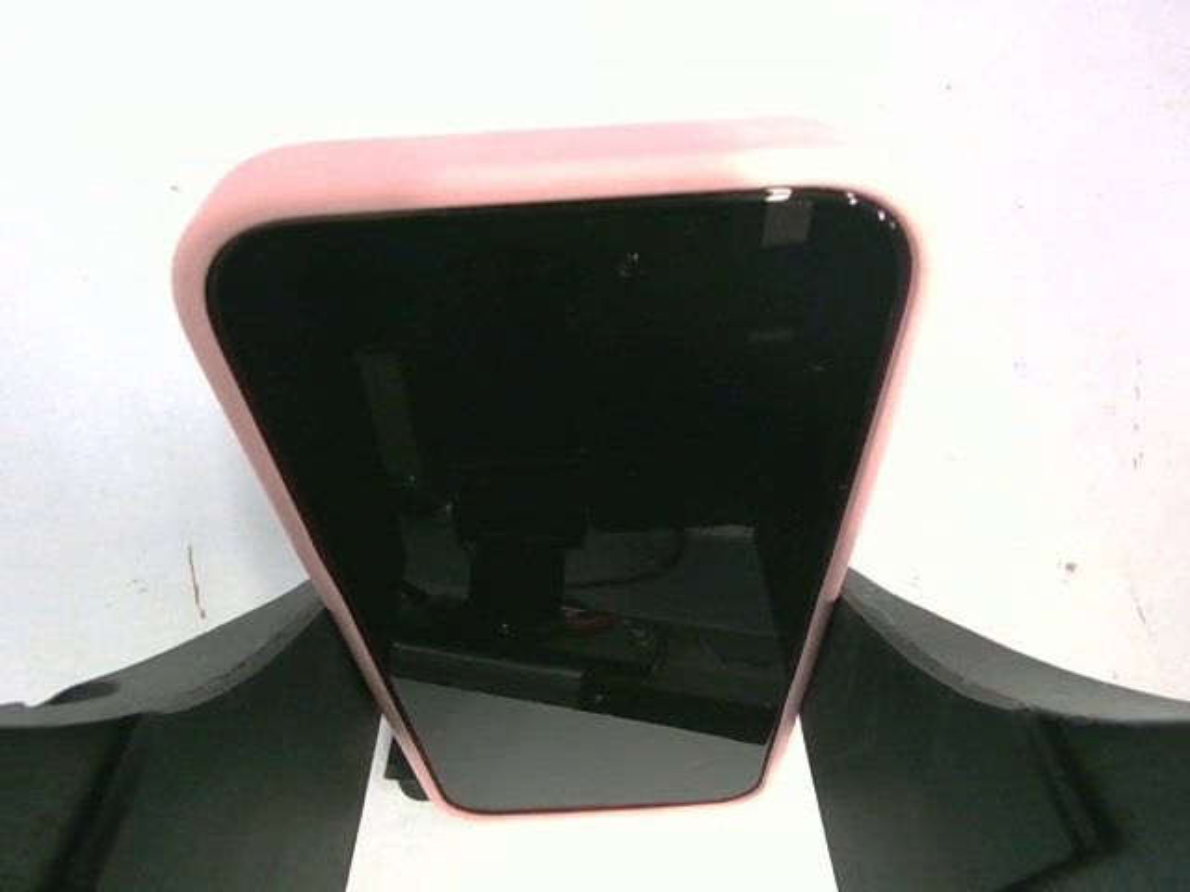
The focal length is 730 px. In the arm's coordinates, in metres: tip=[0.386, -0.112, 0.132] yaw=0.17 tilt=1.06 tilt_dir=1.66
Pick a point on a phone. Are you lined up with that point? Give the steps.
Phone: at (592, 484)
Spot straight below the gripper: (592, 538)
Gap right in the picture ≈ -0.008 m
Gap up in the picture ≈ 0.003 m
Picture right, in the arm's axes = (cos(yaw), sin(yaw)) = (cos(0.17), sin(0.17)) = (0.986, 0.169)
Picture up, in the arm's axes = (-sin(yaw), cos(yaw)) = (-0.169, 0.986)
Move = gap right × picture right + gap up × picture up = -0.008 × (0.986, 0.169) + 0.003 × (-0.169, 0.986) = (-0.008, 0.002) m
Target = tip + move = (0.386, -0.112) + (-0.008, 0.002) = (0.378, -0.110) m
Length of the move = √((-0.008)² + 0.002²) = 0.008 m
Lined up (within 0.02 m)? 0.008 < 0.02, so yes
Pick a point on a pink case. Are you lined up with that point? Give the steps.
Pink case: at (540, 170)
Spot straight below the gripper: (592, 538)
Gap right in the picture ≈ -0.016 m
Gap up in the picture ≈ 0.029 m
Picture right, in the arm's axes = (cos(yaw), sin(yaw)) = (cos(0.17), sin(0.17)) = (0.986, 0.169)
Picture up, in the arm's axes = (-sin(yaw), cos(yaw)) = (-0.169, 0.986)
Move = gap right × picture right + gap up × picture up = -0.016 × (0.986, 0.169) + 0.029 × (-0.169, 0.986) = (-0.021, 0.026) m
Target = tip + move = (0.386, -0.112) + (-0.021, 0.026) = (0.365, -0.086) m
Length of the move = √((-0.021)² + 0.026²) = 0.033 m
Lined up (within 0.02 m)? 0.033 ≥ 0.02, so no
